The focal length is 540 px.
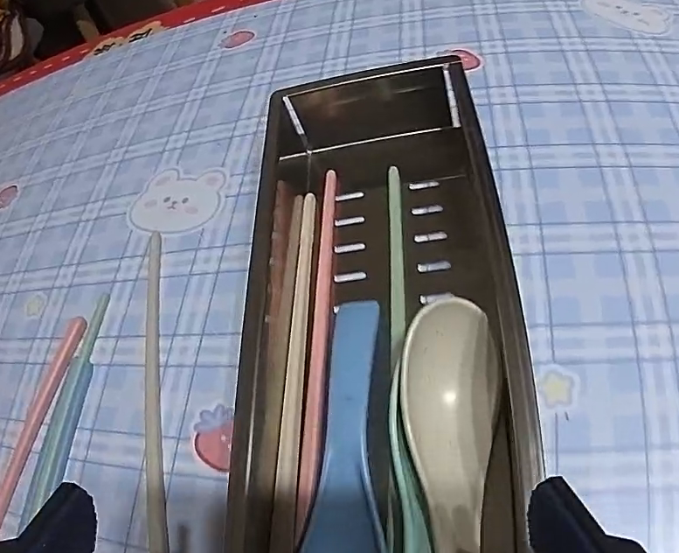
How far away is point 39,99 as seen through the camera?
18.31 inches

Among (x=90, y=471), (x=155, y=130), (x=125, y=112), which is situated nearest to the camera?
(x=90, y=471)

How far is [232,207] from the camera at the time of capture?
288 millimetres

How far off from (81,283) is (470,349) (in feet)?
0.744

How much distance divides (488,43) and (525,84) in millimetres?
49

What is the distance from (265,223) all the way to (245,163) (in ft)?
0.336

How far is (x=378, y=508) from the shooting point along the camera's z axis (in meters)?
0.166

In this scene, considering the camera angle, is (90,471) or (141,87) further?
(141,87)

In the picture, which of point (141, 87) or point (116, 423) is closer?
point (116, 423)

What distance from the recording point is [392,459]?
171 mm

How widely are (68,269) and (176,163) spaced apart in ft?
0.313

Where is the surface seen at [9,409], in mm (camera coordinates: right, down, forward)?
(-187, 72, 256)

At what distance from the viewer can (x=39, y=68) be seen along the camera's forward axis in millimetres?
519

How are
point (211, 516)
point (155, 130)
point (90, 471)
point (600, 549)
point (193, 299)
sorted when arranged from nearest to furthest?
point (600, 549) < point (211, 516) < point (90, 471) < point (193, 299) < point (155, 130)

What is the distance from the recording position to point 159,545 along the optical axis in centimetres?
19.2

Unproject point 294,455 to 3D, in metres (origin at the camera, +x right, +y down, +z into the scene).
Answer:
(-0.015, 0.061, 0.177)

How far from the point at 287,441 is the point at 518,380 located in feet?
0.264

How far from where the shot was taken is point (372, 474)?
0.173 meters

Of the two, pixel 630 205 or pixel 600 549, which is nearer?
pixel 600 549

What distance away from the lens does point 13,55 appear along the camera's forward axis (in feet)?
2.460

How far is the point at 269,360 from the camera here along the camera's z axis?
19.2cm

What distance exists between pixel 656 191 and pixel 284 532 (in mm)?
221

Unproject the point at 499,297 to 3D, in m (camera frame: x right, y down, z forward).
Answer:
(0.053, 0.006, 0.172)
